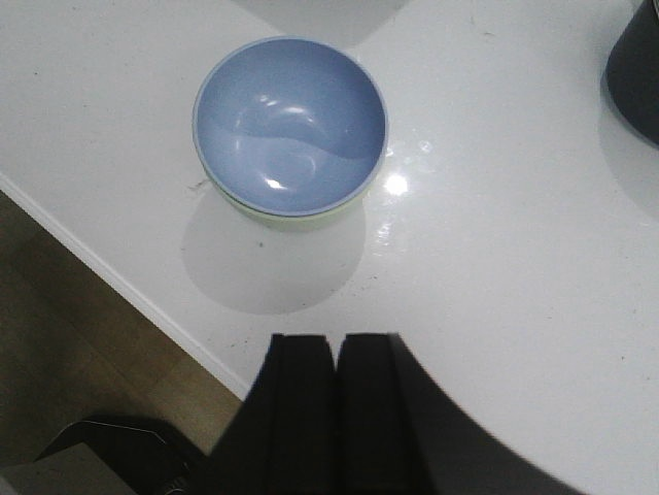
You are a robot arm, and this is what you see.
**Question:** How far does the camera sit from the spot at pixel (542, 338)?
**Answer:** The spot at pixel (542, 338) sits about 0.365 metres away.

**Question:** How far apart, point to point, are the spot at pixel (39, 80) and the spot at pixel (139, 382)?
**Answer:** Somewhere around 0.736 metres.

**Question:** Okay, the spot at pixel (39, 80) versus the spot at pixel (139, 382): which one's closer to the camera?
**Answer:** The spot at pixel (39, 80) is closest.

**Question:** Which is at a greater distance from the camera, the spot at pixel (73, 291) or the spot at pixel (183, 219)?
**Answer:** The spot at pixel (73, 291) sits farther back.

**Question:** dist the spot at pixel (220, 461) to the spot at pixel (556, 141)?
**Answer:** Approximately 0.439 metres.

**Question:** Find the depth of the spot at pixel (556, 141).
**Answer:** Depth: 0.442 metres.

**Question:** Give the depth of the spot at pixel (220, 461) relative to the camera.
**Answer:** 0.077 metres or so.

